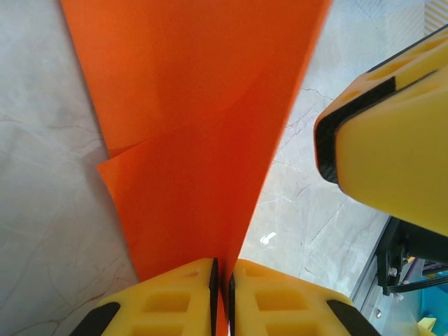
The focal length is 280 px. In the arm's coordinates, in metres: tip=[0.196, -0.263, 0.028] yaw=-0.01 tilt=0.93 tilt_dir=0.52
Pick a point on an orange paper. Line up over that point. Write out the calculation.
Orange paper: at (189, 126)
Spot straight below the gripper: (194, 263)
Gap right in the image ≈ -0.006 m
Gap up in the image ≈ 0.050 m
Image right, in the arm's axes = (cos(yaw), sin(yaw)) = (cos(-0.01), sin(-0.01)) = (1.000, -0.010)
Image up, in the arm's axes = (-sin(yaw), cos(yaw)) = (0.010, 1.000)
Move = gap right * image right + gap up * image up = -0.006 * (1.000, -0.010) + 0.050 * (0.010, 1.000) = (-0.005, 0.050) m
New position = tip + move = (0.196, -0.263) + (-0.005, 0.050) = (0.191, -0.213) m
Length of the move = sqrt((-0.005)^2 + 0.050^2) = 0.050 m
Lined up before the move (within 0.02 m)? 0.050 >= 0.02, so no
